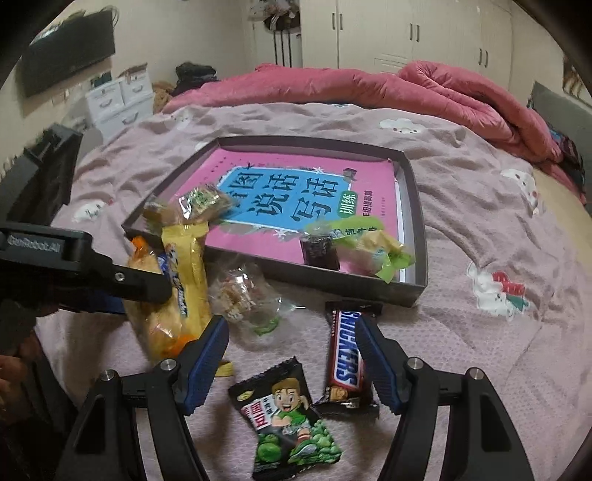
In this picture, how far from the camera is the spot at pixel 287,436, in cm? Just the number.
8.7

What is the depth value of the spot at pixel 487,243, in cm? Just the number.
19.2

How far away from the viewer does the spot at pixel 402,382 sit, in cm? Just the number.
6.6

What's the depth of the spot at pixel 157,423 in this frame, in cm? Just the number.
4.5

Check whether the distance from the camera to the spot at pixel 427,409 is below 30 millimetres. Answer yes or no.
No

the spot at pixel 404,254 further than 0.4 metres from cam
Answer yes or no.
No

